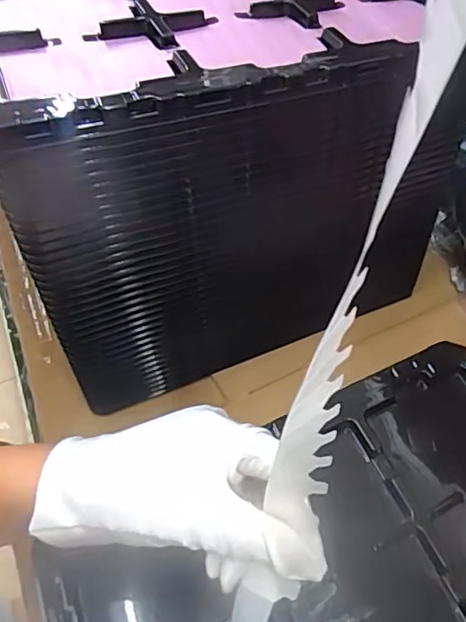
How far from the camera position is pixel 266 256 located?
39.4 centimetres

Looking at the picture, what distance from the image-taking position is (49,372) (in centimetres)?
54.5

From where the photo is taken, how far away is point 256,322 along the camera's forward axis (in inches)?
17.26

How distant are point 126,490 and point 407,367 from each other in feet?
0.78

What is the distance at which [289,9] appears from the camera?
1.198ft

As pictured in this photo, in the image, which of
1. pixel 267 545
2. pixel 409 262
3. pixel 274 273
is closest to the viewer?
pixel 267 545

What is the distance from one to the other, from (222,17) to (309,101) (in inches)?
4.50

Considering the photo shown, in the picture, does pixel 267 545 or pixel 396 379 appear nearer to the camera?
pixel 267 545

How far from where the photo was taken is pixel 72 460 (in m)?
0.30

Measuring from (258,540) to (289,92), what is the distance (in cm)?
24.6

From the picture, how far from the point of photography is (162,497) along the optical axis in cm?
28.0

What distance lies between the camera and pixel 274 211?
366 mm

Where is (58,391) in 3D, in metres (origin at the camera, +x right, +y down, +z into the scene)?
(-0.160, 0.073, 0.547)

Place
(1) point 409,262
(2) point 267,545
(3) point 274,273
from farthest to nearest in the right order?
(1) point 409,262 → (3) point 274,273 → (2) point 267,545

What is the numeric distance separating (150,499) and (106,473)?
2.9 centimetres

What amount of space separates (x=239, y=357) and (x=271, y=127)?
0.23m

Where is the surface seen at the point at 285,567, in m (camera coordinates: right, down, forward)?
(0.028, 0.125, 0.274)

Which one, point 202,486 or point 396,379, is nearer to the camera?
point 202,486

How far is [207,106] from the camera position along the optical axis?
0.966 ft

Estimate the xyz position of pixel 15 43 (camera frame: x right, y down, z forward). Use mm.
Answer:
(-130, -164, 333)

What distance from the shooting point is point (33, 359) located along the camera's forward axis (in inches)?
21.41

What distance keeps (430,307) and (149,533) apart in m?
0.36
